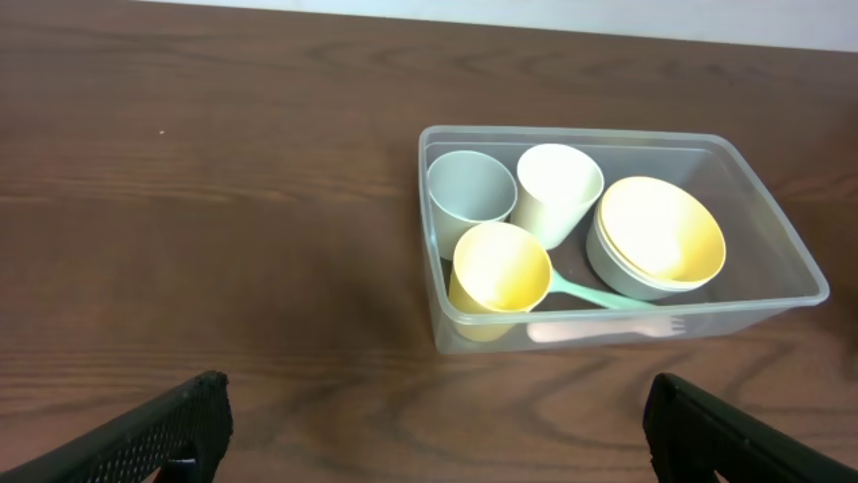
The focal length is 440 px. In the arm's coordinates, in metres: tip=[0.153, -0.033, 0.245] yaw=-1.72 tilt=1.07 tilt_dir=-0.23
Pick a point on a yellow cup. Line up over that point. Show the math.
Yellow cup: at (502, 262)
Spot straight below the gripper: below the image
Offset right in the image ≈ 0.084 m
Offset up in the image ≈ 0.159 m
Image right, in the arm's axes = (cos(yaw), sin(yaw)) = (cos(-1.72), sin(-1.72)) = (-0.149, -0.989)
Image up, in the arm's axes = (-sin(yaw), cos(yaw)) = (0.989, -0.149)
Move = offset right × image right + offset up × image up = 0.084 × (-0.149, -0.989) + 0.159 × (0.989, -0.149) = (0.145, -0.107) m
Goal = tip + move = (0.153, -0.033) + (0.145, -0.107) = (0.298, -0.140) m
Distance to move = √(0.145² + (-0.107)²) = 0.180 m
Lined up to begin with (within 0.02 m)? 0.180 ≥ 0.02, so no
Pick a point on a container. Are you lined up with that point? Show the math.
Container: at (770, 281)
Spot straight below the gripper: below the image
Offset right in the image ≈ 0.324 m
Offset up in the image ≈ 0.161 m
Image right, in the arm's axes = (cos(yaw), sin(yaw)) = (cos(-1.72), sin(-1.72)) = (-0.149, -0.989)
Image up, in the arm's axes = (-sin(yaw), cos(yaw)) = (0.989, -0.149)
Move = offset right × image right + offset up × image up = 0.324 × (-0.149, -0.989) + 0.161 × (0.989, -0.149) = (0.111, -0.344) m
Goal = tip + move = (0.153, -0.033) + (0.111, -0.344) = (0.264, -0.377) m
Distance to move = √(0.111² + (-0.344)²) = 0.361 m
Lined up (within 0.02 m)? 0.361 ≥ 0.02, so no
